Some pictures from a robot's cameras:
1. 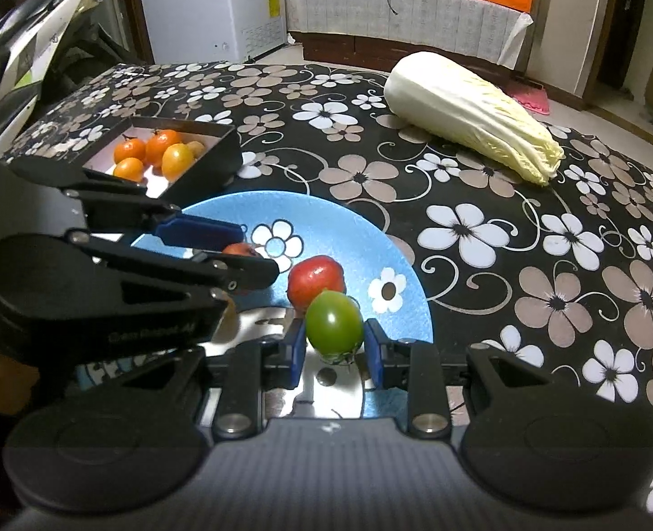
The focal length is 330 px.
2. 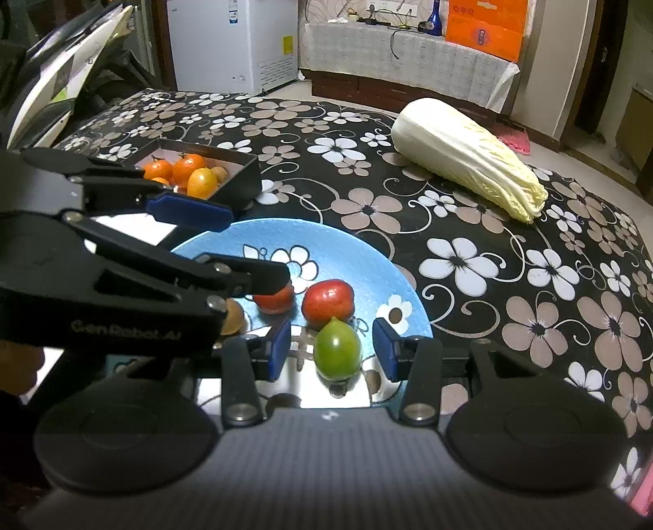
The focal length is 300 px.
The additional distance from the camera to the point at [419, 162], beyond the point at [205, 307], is 26.1cm.
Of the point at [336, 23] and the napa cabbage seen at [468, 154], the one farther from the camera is the point at [336, 23].
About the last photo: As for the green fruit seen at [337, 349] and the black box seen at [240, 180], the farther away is the black box.
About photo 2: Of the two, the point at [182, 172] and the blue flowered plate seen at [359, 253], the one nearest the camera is the blue flowered plate seen at [359, 253].
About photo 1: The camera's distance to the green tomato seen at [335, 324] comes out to 13.8cm.
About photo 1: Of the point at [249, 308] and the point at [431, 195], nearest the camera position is the point at [249, 308].
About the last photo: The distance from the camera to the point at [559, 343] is 19.7cm.
